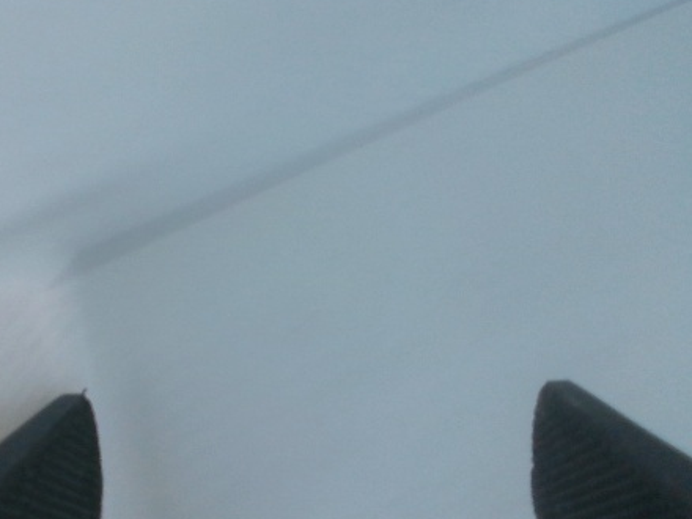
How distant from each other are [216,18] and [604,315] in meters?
0.32

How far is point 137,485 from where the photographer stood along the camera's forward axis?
1.482ft

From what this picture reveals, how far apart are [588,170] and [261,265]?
9.82 inches

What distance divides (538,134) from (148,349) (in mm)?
333

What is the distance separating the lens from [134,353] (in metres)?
0.49

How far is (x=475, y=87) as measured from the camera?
0.58 m

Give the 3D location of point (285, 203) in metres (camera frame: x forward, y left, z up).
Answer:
(0.538, 0.046, 0.042)

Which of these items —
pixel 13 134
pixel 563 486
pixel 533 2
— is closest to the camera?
pixel 563 486

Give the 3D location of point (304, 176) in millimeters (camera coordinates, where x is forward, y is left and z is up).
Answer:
(548, 32, 64)

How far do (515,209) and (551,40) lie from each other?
15.0 centimetres

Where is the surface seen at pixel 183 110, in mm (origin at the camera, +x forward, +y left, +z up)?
(464, 107, 98)

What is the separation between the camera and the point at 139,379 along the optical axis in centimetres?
48.2

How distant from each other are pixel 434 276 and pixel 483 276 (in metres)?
0.03

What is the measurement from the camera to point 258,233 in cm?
52.8

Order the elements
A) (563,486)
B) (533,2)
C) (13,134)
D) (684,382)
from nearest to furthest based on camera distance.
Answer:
(563,486) → (13,134) → (684,382) → (533,2)

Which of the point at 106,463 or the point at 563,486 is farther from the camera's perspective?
the point at 106,463

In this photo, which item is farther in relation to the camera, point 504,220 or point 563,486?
point 504,220

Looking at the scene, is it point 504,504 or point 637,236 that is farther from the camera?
point 637,236

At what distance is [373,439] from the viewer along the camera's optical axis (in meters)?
0.46

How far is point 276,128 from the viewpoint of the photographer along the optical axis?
0.53m

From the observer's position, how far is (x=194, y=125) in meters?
0.48

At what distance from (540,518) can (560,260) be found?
0.41 meters

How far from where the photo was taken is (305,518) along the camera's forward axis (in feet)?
1.45
